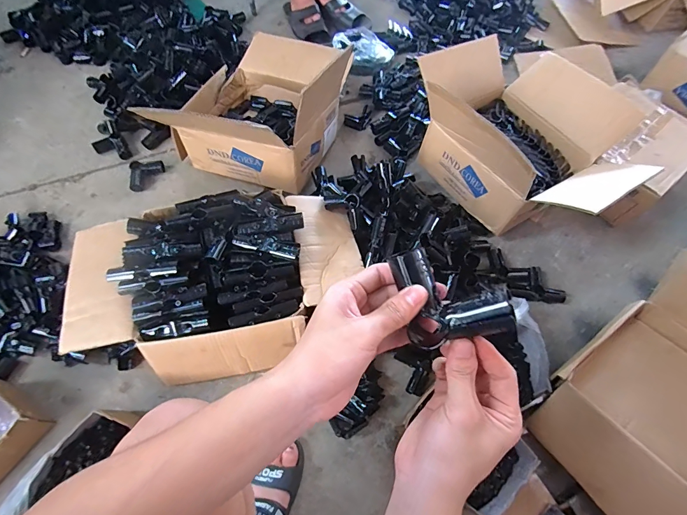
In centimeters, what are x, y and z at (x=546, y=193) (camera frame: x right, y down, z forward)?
(44.0, -13.7, 77.4)

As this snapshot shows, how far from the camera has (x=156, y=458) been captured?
0.811 feet

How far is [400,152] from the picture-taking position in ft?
3.382

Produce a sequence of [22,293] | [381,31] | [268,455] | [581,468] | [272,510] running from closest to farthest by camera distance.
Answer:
1. [268,455]
2. [272,510]
3. [581,468]
4. [22,293]
5. [381,31]

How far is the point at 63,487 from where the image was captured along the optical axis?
0.830 ft

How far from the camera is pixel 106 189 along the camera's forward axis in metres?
0.946

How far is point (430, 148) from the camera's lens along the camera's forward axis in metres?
0.939

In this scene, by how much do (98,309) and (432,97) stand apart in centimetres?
82.1

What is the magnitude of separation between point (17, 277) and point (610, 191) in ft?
4.191

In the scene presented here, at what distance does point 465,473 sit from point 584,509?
583 mm

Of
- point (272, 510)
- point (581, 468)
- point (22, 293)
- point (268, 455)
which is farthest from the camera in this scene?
point (22, 293)

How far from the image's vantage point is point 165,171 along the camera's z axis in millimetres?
978

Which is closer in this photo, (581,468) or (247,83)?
(581,468)

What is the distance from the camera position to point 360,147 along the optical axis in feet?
3.425

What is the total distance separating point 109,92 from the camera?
1042 mm

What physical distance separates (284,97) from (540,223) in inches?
31.60

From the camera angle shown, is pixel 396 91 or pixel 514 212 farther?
pixel 396 91

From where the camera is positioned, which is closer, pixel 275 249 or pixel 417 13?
pixel 275 249

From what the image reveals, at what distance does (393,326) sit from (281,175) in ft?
2.250

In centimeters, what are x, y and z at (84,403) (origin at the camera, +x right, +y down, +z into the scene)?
(-51.7, 29.3, 70.3)

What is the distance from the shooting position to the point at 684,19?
4.482ft

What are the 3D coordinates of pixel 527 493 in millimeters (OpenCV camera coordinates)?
(348, 445, 660)

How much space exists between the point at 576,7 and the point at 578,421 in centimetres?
153.7
